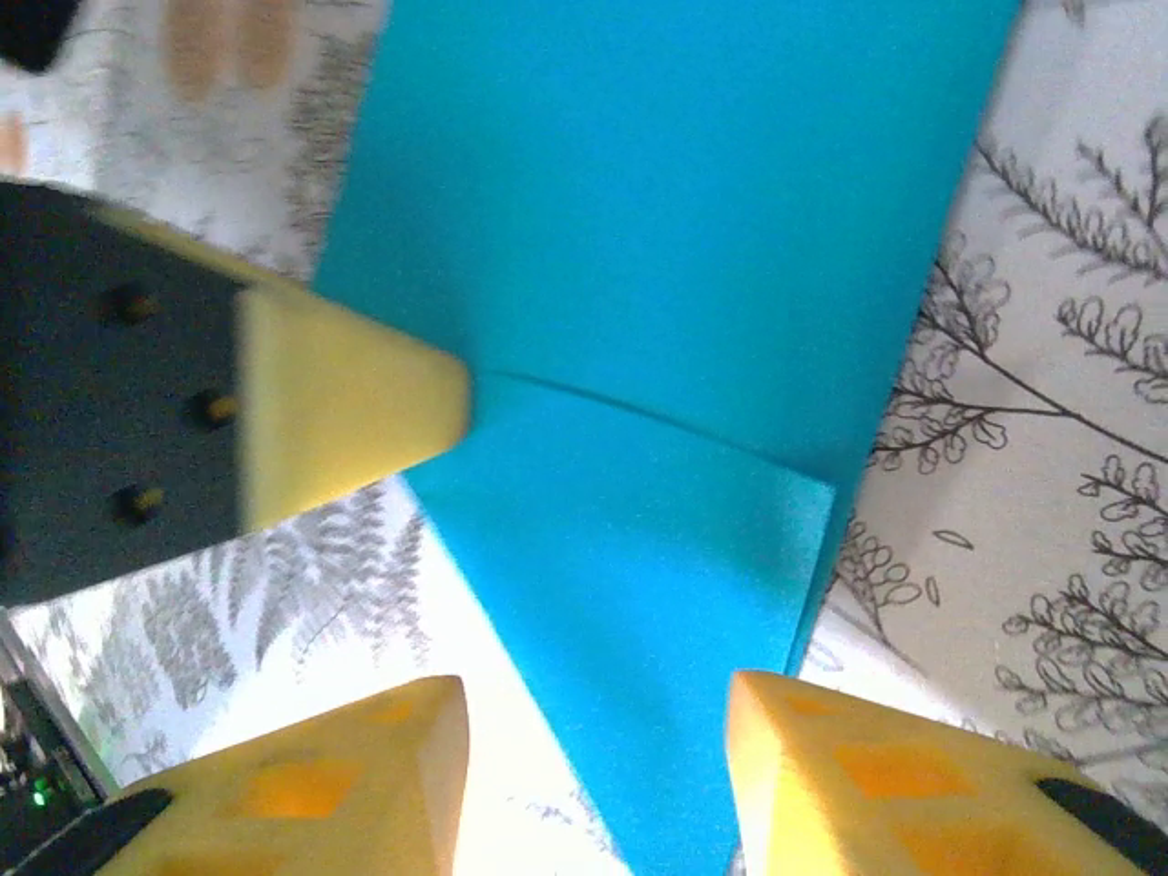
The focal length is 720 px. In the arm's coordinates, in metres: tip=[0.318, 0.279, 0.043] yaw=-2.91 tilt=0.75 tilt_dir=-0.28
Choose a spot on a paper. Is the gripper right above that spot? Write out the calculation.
Paper: at (639, 550)
Spot straight below the gripper: (710, 639)
Error right in the picture ≈ -0.012 m
Error up in the picture ≈ 0.013 m
Picture right, in the arm's axes = (cos(yaw), sin(yaw)) = (cos(-2.91), sin(-2.91)) = (-0.973, -0.230)
Picture up, in the arm's axes = (-sin(yaw), cos(yaw)) = (0.230, -0.973)
Move = error right · picture right + error up · picture up = -0.012 · (-0.973, -0.230) + 0.013 · (0.230, -0.973) = (0.015, -0.010) m
New position = tip + move = (0.318, 0.279) + (0.015, -0.010) = (0.333, 0.269) m
Distance to move = √(0.015² + (-0.010)²) = 0.018 m
Lined up (within 0.02 m)? 0.018 < 0.02, so yes
